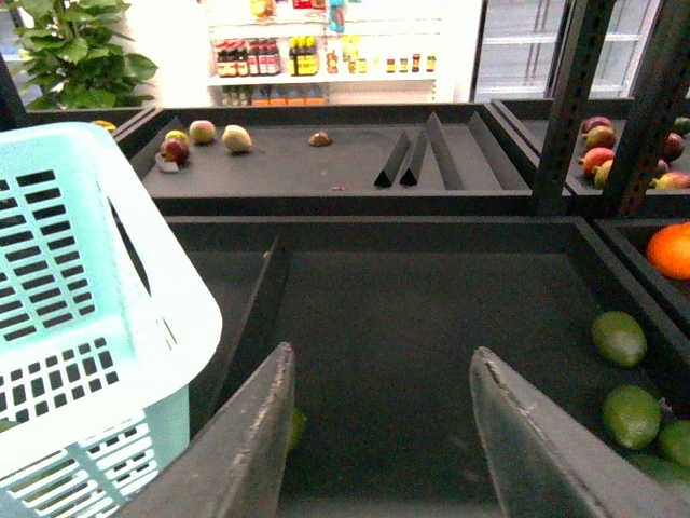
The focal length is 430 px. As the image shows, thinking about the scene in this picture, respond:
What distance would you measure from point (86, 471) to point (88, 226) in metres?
0.238

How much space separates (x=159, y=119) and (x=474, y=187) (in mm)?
1121

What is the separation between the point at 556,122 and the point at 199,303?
75.4cm

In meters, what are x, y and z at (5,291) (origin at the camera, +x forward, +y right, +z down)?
(0.378, -0.302, 0.025)

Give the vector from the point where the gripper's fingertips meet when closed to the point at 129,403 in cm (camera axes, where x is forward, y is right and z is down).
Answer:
(6.0, -8.9, 3.0)

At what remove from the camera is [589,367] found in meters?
0.614

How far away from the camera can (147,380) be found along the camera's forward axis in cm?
16.7

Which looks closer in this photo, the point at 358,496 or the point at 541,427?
the point at 541,427

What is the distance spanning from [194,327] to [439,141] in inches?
48.90

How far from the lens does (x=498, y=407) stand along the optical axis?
0.085 m

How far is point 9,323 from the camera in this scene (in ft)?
1.271

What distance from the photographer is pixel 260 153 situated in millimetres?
1345

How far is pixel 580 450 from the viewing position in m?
0.065

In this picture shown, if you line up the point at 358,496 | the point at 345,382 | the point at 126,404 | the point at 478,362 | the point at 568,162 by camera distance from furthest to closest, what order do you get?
the point at 568,162, the point at 345,382, the point at 358,496, the point at 126,404, the point at 478,362

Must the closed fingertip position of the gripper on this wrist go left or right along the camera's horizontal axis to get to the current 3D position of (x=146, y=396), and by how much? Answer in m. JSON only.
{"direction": "left", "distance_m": 0.084}

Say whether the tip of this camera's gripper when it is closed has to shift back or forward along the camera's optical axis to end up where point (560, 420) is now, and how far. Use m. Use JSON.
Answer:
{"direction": "back", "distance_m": 0.030}

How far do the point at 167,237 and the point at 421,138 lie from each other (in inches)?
48.04

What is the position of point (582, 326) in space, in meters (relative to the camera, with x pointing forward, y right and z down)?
(0.686, 0.382, 0.100)

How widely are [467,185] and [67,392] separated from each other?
3.144 feet

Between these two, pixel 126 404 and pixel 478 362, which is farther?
pixel 126 404

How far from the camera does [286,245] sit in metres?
0.868

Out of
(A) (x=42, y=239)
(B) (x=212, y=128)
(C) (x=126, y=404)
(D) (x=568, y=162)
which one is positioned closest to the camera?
(C) (x=126, y=404)

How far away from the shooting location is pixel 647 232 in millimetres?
812

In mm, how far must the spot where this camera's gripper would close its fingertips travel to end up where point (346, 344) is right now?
571

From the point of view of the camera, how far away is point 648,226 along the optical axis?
31.79 inches

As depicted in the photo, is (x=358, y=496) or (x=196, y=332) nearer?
(x=196, y=332)

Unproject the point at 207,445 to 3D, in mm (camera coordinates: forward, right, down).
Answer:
(66, -21, 28)
